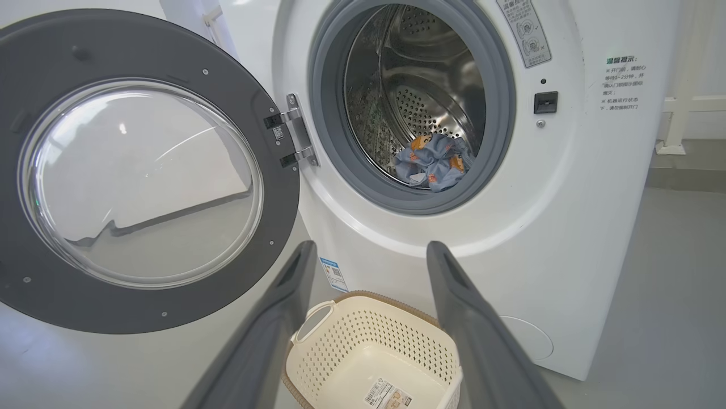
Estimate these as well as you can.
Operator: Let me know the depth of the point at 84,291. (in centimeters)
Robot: Around 33.0 centimeters.
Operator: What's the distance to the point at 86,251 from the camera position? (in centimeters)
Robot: Around 32.8 centimeters.
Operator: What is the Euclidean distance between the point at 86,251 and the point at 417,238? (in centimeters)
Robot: Around 46.7 centimeters.
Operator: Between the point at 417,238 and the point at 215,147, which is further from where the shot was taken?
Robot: The point at 417,238.
